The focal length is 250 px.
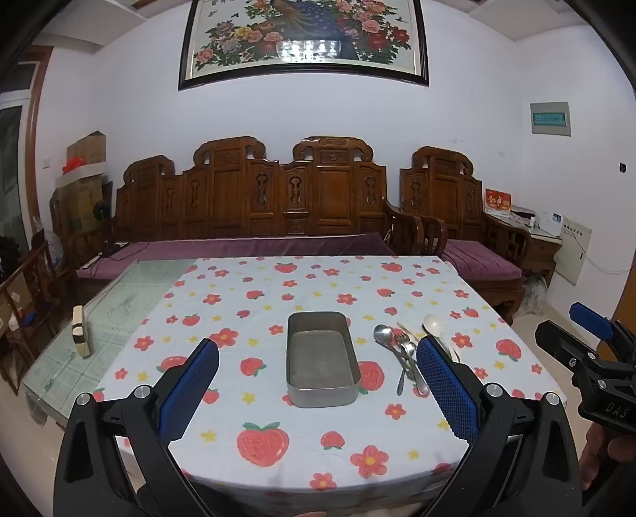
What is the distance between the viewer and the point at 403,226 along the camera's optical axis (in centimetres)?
120.3

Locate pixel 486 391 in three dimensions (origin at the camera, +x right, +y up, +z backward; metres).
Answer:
(0.058, -0.042, -0.062)

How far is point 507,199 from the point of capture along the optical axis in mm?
1461

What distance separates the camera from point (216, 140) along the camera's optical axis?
4.557ft

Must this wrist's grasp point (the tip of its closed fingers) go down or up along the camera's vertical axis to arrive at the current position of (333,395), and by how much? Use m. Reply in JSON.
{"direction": "down", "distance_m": 0.162}

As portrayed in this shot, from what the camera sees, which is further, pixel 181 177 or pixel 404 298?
pixel 181 177

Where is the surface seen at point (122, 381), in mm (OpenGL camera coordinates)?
(-409, -233, -348)

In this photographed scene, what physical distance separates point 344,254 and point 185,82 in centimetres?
170.0

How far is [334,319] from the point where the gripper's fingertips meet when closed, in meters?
0.409

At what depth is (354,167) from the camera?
1477 millimetres

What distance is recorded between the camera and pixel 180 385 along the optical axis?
0.072m

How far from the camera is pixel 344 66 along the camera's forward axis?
3.960 feet

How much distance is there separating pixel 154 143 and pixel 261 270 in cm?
152.1

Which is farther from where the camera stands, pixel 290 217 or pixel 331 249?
pixel 290 217

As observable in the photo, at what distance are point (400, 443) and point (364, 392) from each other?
120mm

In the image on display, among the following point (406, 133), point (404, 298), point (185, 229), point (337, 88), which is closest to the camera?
point (404, 298)

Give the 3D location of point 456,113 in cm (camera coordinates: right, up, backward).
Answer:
(102.9, 116.2, -132.2)

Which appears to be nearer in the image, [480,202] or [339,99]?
[339,99]

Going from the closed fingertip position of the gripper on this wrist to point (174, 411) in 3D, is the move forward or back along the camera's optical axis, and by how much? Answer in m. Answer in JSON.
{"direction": "back", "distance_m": 0.067}

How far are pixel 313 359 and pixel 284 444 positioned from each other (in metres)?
0.191

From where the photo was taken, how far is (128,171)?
4.582ft

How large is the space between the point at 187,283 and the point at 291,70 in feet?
4.846

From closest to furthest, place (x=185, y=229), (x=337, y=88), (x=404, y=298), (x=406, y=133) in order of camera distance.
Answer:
1. (x=404, y=298)
2. (x=337, y=88)
3. (x=406, y=133)
4. (x=185, y=229)

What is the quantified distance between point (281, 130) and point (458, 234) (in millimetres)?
1432

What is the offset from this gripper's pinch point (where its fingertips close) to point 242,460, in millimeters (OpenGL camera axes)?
(-110, -242, -134)

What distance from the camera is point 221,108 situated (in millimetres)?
1314

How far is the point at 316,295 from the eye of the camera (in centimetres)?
68.9
